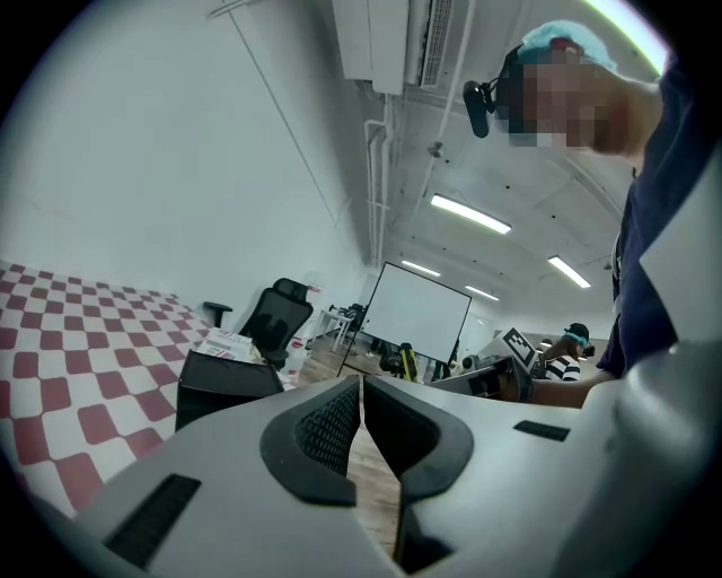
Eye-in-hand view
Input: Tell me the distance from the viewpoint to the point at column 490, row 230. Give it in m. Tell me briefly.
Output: It's roughly 3.01 meters from the lens.
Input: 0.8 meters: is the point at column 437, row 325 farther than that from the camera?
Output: Yes.
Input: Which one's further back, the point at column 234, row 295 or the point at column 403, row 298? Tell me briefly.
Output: Looks like the point at column 403, row 298.
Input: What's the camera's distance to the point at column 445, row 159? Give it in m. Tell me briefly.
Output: Maybe 2.10 meters.
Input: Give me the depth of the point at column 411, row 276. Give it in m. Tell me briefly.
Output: Roughly 1.96 meters.
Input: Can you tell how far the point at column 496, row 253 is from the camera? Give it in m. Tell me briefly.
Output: About 3.49 meters from the camera.
